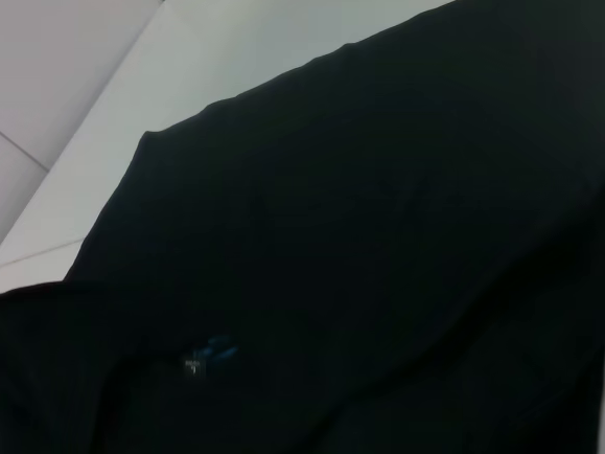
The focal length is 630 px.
The distance between the camera and the point at column 63, row 95 comes out to 99 cm.
The range from the camera to the point at column 389, row 343 is 30 cm.
The depth of the point at column 172, row 20 is 102 cm.
The point at column 19, row 178 lies at a distance from the small blue neck label at column 212, row 353 of about 66 cm.
From where the picture was taken, the small blue neck label at column 212, row 353 is about 39 cm away.
The estimated depth of the point at column 597, row 406 from the camera is 23 cm.
Of the point at column 106, row 303 and the point at column 459, row 213, nearest the camera position is the point at column 459, row 213.
